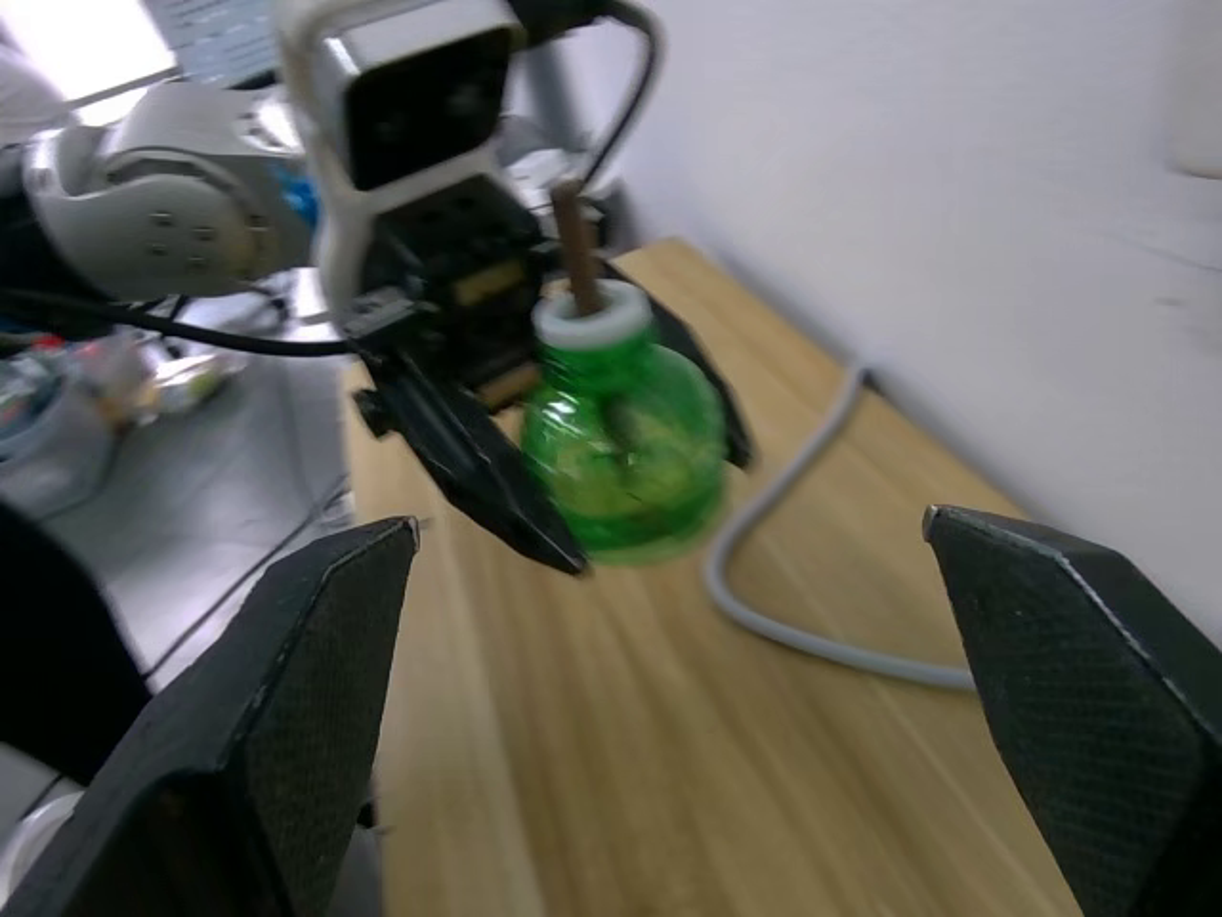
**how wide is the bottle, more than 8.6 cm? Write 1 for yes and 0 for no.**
0

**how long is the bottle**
around 6.3 cm

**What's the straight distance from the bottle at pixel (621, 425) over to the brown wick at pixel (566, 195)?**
around 4.7 cm

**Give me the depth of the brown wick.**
around 14.0 cm

